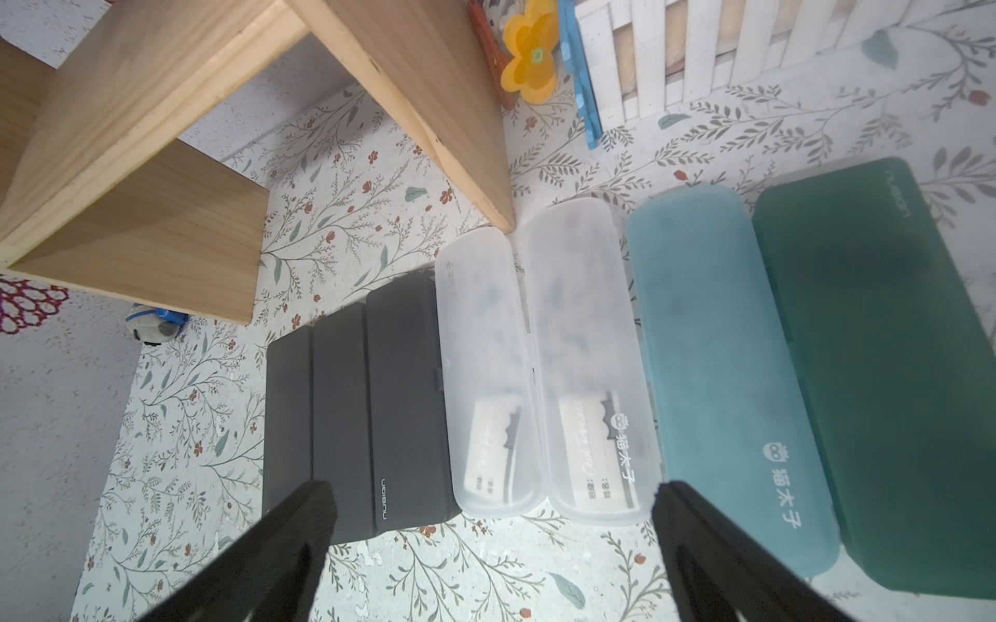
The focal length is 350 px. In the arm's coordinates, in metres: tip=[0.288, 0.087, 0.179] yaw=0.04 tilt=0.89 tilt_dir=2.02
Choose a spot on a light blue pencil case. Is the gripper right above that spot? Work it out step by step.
Light blue pencil case: pixel (717, 350)
Going straight down, the gripper lands at: (603, 462)
Gap right in the image ≈ 0.078 m
Gap up in the image ≈ 0.065 m
Image right, in the arm's axes = (cos(yaw), sin(yaw)) = (cos(0.04), sin(0.04)) = (0.999, 0.040)
Image up, in the arm's axes = (-sin(yaw), cos(yaw)) = (-0.040, 0.999)
Move = gap right × image right + gap up × image up = 0.078 × (0.999, 0.040) + 0.065 × (-0.040, 0.999) = (0.075, 0.068) m
Goal = tip + move = (0.288, 0.087) + (0.075, 0.068) = (0.363, 0.155) m
Length of the move = √(0.075² + 0.068²) = 0.101 m
Lined up (within 0.02 m)? 0.101 ≥ 0.02, so no
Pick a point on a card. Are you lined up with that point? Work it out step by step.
Card: pixel (598, 447)
Going straight down, the gripper lands at: (603, 462)
Gap right in the image ≈ -0.004 m
Gap up in the image ≈ 0.009 m
Image right, in the arm's axes = (cos(yaw), sin(yaw)) = (cos(0.04), sin(0.04)) = (0.999, 0.040)
Image up, in the arm's axes = (-sin(yaw), cos(yaw)) = (-0.040, 0.999)
Move = gap right × image right + gap up × image up = -0.004 × (0.999, 0.040) + 0.009 × (-0.040, 0.999) = (-0.004, 0.009) m
Goal = tip + move = (0.288, 0.087) + (-0.004, 0.009) = (0.284, 0.096) m
Length of the move = √((-0.004)² + 0.009²) = 0.010 m
Lined up (within 0.02 m)? 0.010 < 0.02, so yes
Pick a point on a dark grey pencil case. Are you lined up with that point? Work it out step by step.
Dark grey pencil case: pixel (403, 387)
Going straight down, the gripper lands at: (603, 462)
Gap right in the image ≈ -0.167 m
Gap up in the image ≈ 0.052 m
Image right, in the arm's axes = (cos(yaw), sin(yaw)) = (cos(0.04), sin(0.04)) = (0.999, 0.040)
Image up, in the arm's axes = (-sin(yaw), cos(yaw)) = (-0.040, 0.999)
Move = gap right × image right + gap up × image up = -0.167 × (0.999, 0.040) + 0.052 × (-0.040, 0.999) = (-0.169, 0.045) m
Goal = tip + move = (0.288, 0.087) + (-0.169, 0.045) = (0.119, 0.132) m
Length of the move = √((-0.169)² + 0.045²) = 0.175 m
Lined up (within 0.02 m)? 0.175 ≥ 0.02, so no
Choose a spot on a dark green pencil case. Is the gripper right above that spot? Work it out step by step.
Dark green pencil case: pixel (889, 350)
Going straight down, the gripper lands at: (603, 462)
Gap right in the image ≈ 0.150 m
Gap up in the image ≈ 0.056 m
Image right, in the arm's axes = (cos(yaw), sin(yaw)) = (cos(0.04), sin(0.04)) = (0.999, 0.040)
Image up, in the arm's axes = (-sin(yaw), cos(yaw)) = (-0.040, 0.999)
Move = gap right × image right + gap up × image up = 0.150 × (0.999, 0.040) + 0.056 × (-0.040, 0.999) = (0.148, 0.062) m
Goal = tip + move = (0.288, 0.087) + (0.148, 0.062) = (0.436, 0.149) m
Length of the move = √(0.148² + 0.062²) = 0.160 m
Lined up (within 0.02 m)? 0.160 ≥ 0.02, so no
